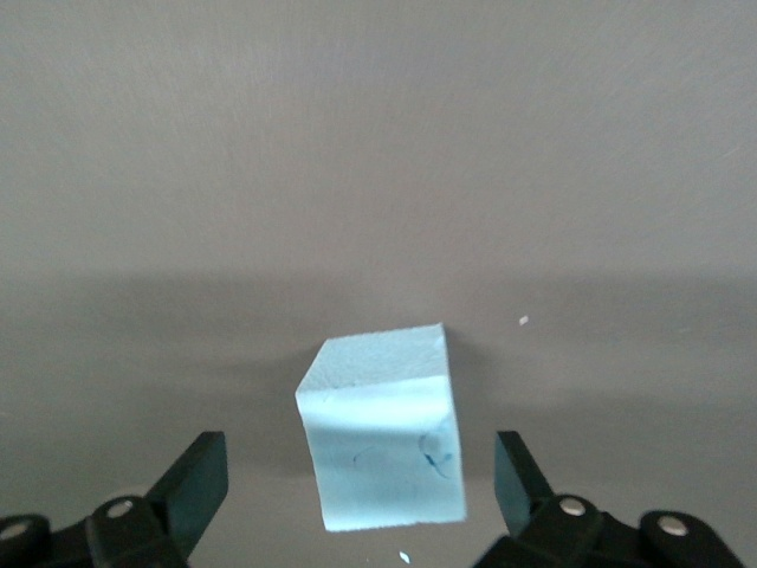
Could a parallel gripper set to 3cm close around the blue block? Write 1 for yes and 0 for no. Answer: 0
Work out how far the blue block is from the camera's viewpoint. Answer: Roughly 16.9cm.
How much does the blue block measure along its longest side? Answer: Estimated 8.5cm.
